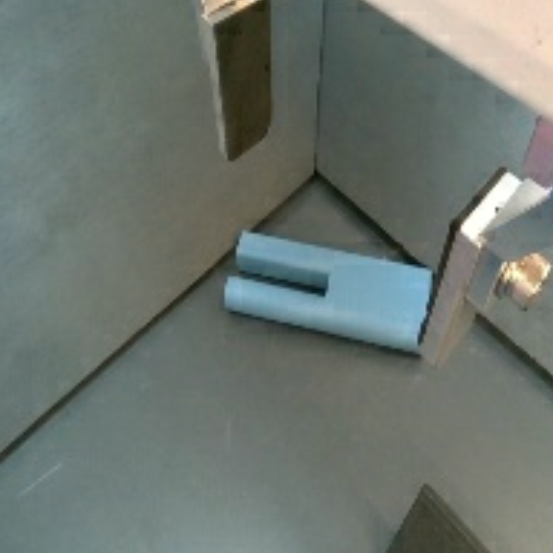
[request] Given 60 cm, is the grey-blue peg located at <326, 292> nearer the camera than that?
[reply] Yes
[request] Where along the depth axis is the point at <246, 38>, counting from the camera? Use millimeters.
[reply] About 163 mm from the camera.
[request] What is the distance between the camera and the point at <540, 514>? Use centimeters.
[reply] Its depth is about 26.3 cm.
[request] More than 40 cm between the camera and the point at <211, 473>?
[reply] No
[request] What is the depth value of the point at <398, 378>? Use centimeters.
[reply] Its depth is about 31.5 cm.
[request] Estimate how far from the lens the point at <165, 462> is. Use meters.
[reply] I'd estimate 0.297 m.
